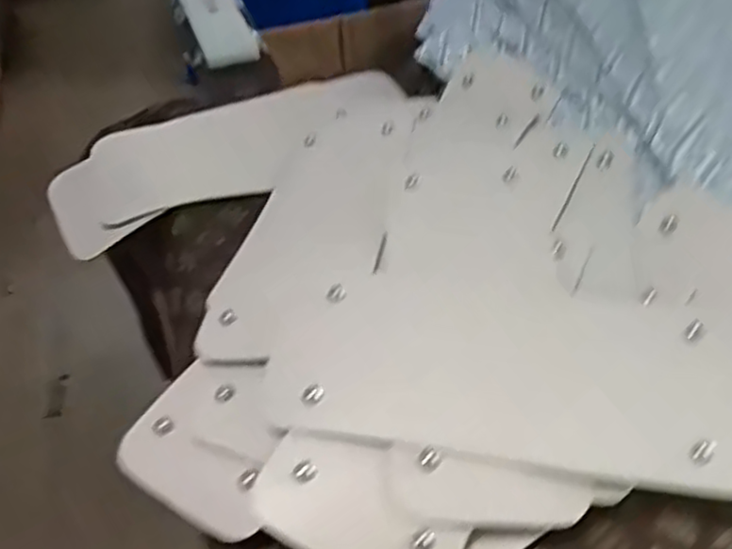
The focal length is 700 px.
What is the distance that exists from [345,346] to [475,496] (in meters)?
0.12

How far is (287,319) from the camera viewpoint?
18.83 inches

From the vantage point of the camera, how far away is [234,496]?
42.1 cm

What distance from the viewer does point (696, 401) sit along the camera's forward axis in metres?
0.42

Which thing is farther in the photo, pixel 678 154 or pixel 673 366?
pixel 678 154

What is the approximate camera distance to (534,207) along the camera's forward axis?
0.53m

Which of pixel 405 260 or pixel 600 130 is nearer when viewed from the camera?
pixel 405 260

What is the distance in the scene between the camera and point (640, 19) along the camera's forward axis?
59.7cm

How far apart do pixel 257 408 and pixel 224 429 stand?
26mm

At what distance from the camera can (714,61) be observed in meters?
0.55

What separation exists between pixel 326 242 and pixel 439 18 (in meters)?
0.35

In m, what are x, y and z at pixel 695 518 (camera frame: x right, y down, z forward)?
(0.204, 0.151, 0.430)

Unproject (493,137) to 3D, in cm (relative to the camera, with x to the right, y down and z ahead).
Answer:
(10.9, -11.6, 59.3)

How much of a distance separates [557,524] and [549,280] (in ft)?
0.55

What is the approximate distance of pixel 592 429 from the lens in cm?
42.2

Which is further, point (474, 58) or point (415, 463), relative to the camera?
point (474, 58)

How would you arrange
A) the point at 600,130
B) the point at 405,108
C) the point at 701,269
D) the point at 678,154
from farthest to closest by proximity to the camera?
1. the point at 405,108
2. the point at 600,130
3. the point at 678,154
4. the point at 701,269

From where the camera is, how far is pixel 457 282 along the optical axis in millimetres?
485

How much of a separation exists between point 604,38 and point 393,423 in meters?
0.40

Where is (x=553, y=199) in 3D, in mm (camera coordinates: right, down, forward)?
(144, -57, 535)

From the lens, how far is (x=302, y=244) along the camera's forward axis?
53.4 centimetres

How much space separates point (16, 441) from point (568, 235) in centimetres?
144.3

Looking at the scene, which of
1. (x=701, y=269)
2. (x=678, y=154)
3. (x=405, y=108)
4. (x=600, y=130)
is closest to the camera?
(x=701, y=269)
